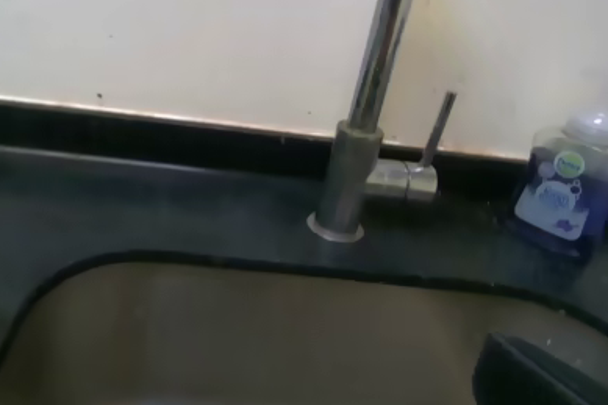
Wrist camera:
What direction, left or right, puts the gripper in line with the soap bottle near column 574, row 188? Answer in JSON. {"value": "right"}
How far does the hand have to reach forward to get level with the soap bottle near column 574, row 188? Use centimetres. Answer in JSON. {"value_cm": 26.3}
